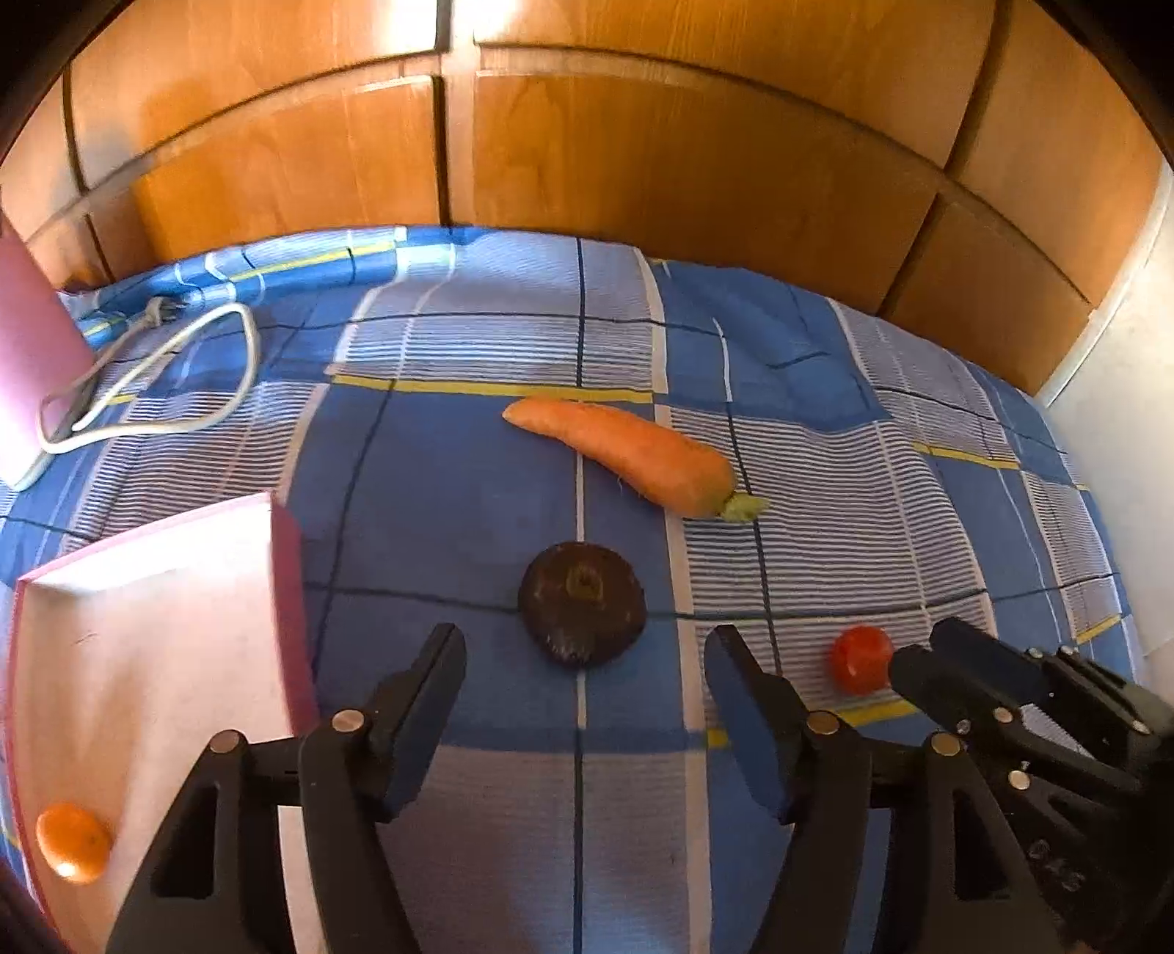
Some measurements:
Prompt: Give the carrot's coordinates in the camera frame, in mm, with axes x right, y down, z forward.
Response: [37, -15, 172]

